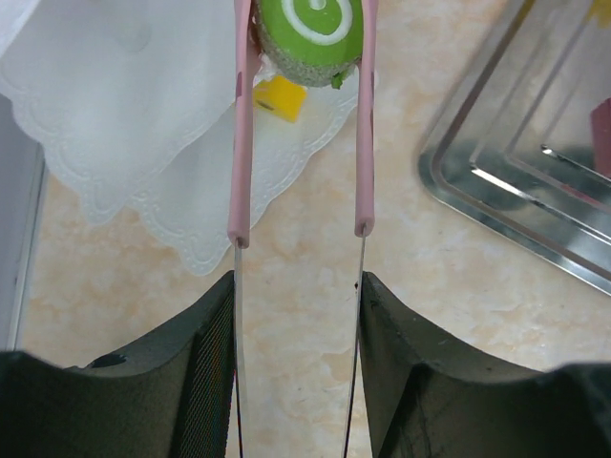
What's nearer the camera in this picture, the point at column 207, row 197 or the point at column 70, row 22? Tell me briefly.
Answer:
The point at column 70, row 22 is nearer.
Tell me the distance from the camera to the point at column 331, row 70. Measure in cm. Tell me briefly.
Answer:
18.0 centimeters or so.
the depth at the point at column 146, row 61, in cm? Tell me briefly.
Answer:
Roughly 27.3 centimeters.
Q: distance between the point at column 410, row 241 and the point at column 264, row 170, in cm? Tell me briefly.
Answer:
14.8 centimeters
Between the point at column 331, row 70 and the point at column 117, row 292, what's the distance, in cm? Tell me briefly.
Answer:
Best guess: 32.5 centimeters.
